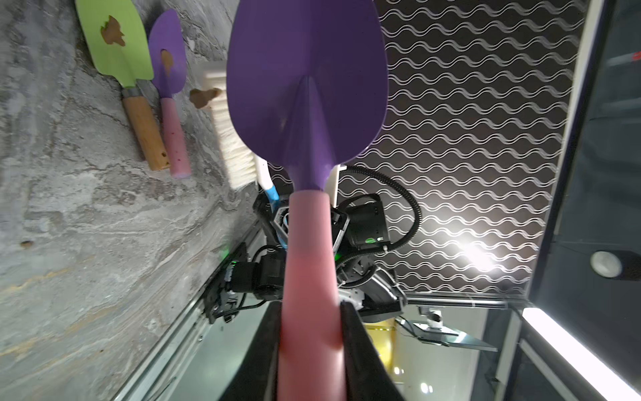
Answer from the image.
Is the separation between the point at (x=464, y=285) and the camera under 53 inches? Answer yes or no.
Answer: Yes
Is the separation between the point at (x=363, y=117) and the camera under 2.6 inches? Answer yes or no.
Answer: No
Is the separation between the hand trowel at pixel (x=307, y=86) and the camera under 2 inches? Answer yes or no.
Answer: No
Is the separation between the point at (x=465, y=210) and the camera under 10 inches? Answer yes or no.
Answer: No
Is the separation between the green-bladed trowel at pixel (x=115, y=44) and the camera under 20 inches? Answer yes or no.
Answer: Yes
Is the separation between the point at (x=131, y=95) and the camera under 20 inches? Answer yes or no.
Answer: Yes
